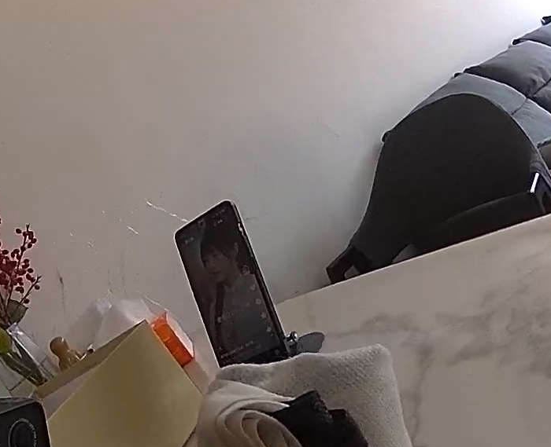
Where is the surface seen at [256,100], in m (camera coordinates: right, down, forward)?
(-0.049, -0.294, 1.387)

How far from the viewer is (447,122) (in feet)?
4.135

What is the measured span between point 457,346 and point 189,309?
0.777m

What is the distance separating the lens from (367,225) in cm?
138.3

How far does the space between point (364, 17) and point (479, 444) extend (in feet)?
5.515

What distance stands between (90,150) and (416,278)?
74.1 centimetres

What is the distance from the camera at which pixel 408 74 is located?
181.9 centimetres

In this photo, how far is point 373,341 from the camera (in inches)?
19.76

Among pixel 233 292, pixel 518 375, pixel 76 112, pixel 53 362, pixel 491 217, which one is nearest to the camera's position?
pixel 518 375

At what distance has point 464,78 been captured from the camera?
1.858 meters

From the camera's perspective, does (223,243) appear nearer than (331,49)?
Yes

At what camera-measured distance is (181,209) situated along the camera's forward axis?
1.177m

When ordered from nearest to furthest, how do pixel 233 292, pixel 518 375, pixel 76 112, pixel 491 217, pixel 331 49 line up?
1. pixel 518 375
2. pixel 233 292
3. pixel 76 112
4. pixel 491 217
5. pixel 331 49

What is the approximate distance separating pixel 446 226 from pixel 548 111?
0.798m

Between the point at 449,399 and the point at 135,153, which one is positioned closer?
the point at 449,399

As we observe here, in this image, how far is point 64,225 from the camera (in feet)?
3.349

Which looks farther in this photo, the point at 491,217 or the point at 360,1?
the point at 360,1

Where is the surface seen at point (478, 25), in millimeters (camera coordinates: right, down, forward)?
(813, -873, 2291)

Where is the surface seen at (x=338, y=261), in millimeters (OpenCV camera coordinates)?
(139, 85, 1307)

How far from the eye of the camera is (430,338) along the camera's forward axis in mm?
437

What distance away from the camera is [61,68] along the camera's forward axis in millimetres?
1109

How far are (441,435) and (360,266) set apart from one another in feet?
3.375

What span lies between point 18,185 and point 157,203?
0.921ft
